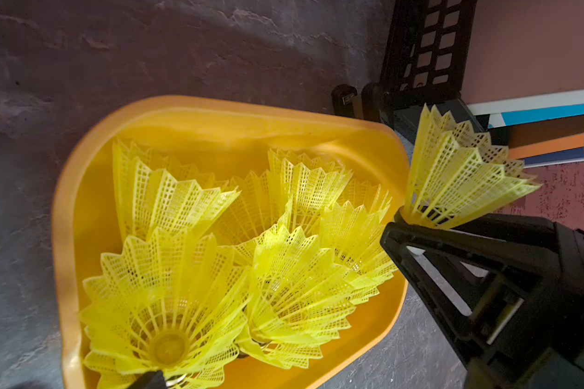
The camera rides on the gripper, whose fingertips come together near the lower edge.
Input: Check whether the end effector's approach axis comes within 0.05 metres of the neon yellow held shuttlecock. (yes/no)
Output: No.
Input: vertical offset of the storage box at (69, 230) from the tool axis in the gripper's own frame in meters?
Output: That's 0.033 metres up, gripper frame.
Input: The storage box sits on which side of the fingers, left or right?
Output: Left, judging by the image.
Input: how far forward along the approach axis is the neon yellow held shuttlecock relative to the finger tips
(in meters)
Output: About 0.079 metres along the axis.
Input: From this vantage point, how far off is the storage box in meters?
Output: Around 0.108 metres.
